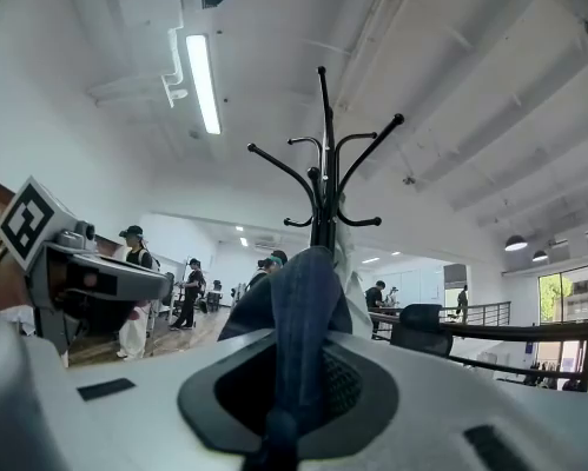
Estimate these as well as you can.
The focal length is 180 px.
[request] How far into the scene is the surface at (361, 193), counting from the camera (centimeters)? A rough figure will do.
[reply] 336 cm.
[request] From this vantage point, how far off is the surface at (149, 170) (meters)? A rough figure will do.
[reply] 2.59 m from the camera.
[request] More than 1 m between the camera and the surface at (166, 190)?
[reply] Yes.
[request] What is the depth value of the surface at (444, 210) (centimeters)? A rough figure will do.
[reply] Maybe 356 cm.
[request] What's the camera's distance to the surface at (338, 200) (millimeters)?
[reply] Somewhere near 383 mm.
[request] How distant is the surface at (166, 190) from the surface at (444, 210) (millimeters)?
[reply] About 6012 mm, straight-line.
